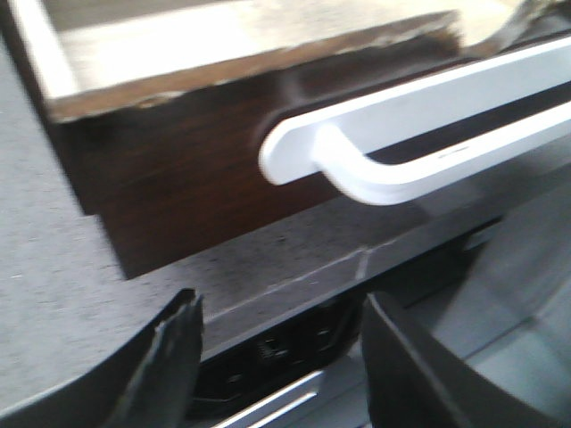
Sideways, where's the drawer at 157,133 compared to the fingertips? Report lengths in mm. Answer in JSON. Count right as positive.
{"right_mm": -34}
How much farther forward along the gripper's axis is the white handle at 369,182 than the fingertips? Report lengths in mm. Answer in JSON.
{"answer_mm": 32}
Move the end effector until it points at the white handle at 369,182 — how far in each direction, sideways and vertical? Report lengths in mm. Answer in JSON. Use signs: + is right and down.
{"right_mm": 27, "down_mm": -28}
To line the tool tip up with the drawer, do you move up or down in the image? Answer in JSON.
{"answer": "up"}
